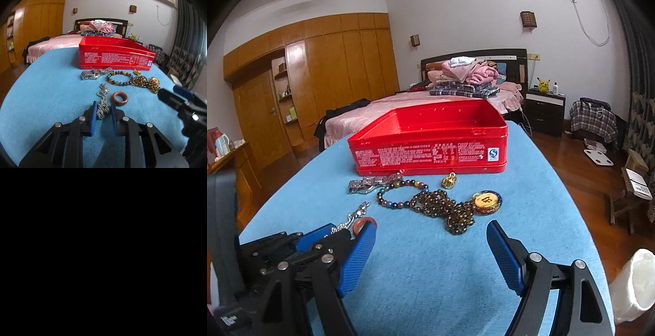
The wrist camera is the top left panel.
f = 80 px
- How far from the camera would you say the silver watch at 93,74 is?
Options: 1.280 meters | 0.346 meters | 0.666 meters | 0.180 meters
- 0.180 meters
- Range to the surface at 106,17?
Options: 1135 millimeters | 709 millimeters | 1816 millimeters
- 1816 millimeters
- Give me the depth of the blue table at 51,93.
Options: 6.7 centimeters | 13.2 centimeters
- 13.2 centimeters
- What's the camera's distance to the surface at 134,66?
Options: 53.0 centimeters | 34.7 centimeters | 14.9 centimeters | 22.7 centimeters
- 22.7 centimeters
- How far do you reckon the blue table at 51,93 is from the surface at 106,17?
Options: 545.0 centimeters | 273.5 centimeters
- 273.5 centimeters
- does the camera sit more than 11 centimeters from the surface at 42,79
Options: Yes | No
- Yes
